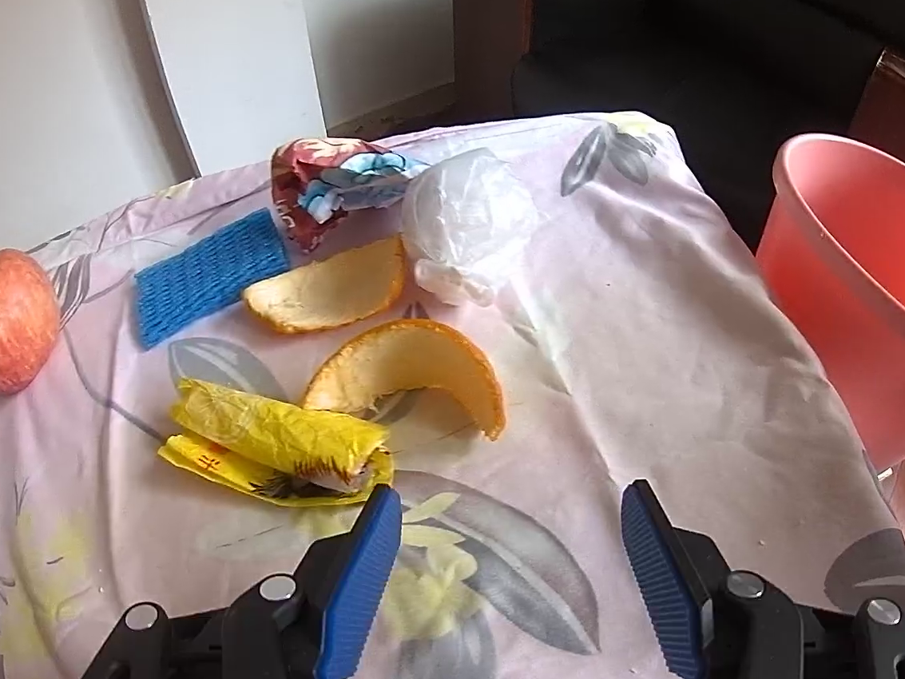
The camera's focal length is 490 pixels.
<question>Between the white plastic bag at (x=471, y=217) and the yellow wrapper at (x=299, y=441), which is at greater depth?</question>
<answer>white plastic bag</answer>
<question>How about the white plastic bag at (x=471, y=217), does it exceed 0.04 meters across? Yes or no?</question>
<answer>yes</answer>
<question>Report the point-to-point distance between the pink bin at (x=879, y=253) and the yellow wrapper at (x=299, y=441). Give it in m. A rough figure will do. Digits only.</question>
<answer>0.43</answer>
